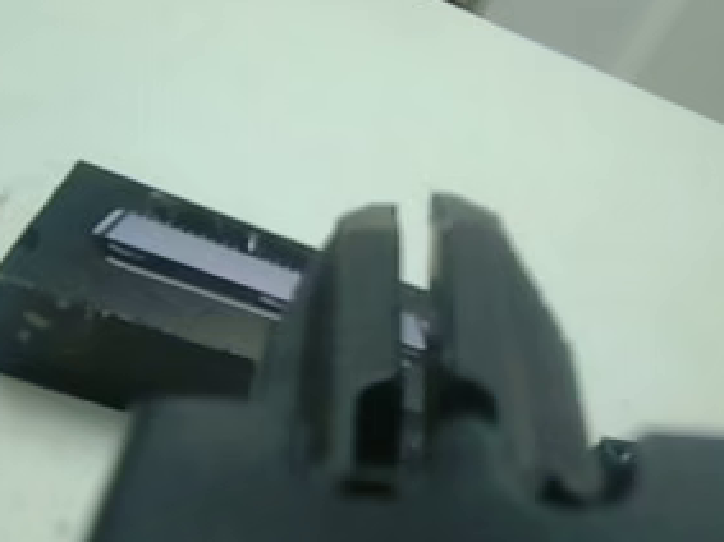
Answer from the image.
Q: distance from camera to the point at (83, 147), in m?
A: It's roughly 0.248m from the lens.
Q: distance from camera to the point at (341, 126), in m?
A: It's roughly 0.347m from the lens.
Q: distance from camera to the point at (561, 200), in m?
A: It's roughly 0.389m from the lens.
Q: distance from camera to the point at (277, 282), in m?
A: It's roughly 0.184m from the lens.
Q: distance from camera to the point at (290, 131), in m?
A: It's roughly 0.321m from the lens.
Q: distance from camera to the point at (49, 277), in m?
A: It's roughly 0.155m from the lens.
